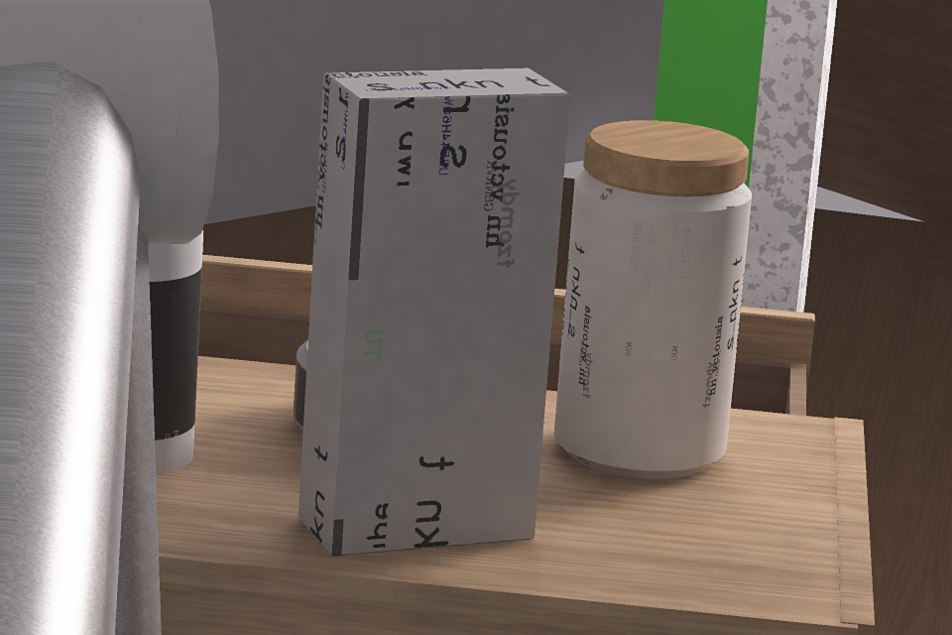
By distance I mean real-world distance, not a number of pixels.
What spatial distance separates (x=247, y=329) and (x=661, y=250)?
38.7 cm

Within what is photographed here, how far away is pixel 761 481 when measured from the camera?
1320 millimetres

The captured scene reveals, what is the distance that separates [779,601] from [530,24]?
4.740 m

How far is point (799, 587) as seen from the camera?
121.2cm

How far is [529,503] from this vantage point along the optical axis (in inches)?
48.58

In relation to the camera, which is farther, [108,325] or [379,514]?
[379,514]

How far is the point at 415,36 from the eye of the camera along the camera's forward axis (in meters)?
5.707

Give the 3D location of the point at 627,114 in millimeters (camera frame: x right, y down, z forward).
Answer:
(294, -394, 6136)

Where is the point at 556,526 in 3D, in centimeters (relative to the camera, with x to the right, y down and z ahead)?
(3.2, 8.3, 125.6)

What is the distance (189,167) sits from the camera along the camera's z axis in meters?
1.041

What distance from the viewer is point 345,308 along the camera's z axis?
46.43 inches

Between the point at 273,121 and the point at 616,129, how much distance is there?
4.256 meters

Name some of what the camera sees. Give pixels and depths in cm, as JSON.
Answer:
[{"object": "jar", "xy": [653, 299], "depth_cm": 128.3}]

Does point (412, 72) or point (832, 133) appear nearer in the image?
point (412, 72)

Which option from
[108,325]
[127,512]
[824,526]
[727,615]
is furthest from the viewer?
[824,526]

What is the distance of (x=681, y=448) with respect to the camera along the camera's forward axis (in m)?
1.306

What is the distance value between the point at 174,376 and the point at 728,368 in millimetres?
230

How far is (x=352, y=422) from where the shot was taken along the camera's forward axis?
1.194 m
